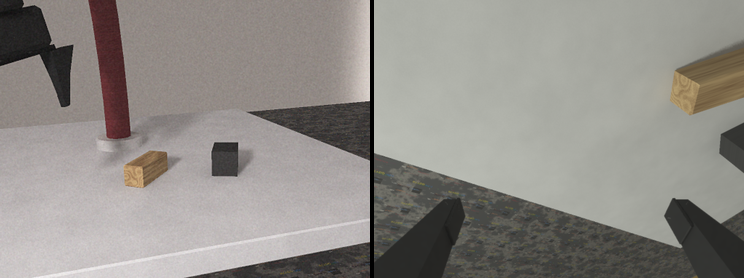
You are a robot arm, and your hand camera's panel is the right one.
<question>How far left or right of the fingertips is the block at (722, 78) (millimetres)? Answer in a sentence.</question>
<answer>Taken left-right from the claw, the block at (722, 78) is located 133 millimetres right.</answer>
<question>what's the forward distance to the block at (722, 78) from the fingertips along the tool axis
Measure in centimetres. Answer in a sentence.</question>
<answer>The gripper's remaining advance to be level with the block at (722, 78) is 12 centimetres.</answer>
